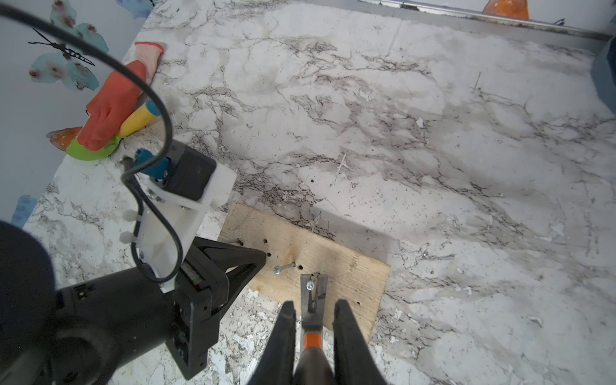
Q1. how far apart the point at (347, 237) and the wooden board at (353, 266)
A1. I'd say 5.0 centimeters.

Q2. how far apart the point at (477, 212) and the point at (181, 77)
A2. I'd say 50.8 centimeters.

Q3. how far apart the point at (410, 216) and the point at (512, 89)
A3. I'd say 19.7 centimeters.

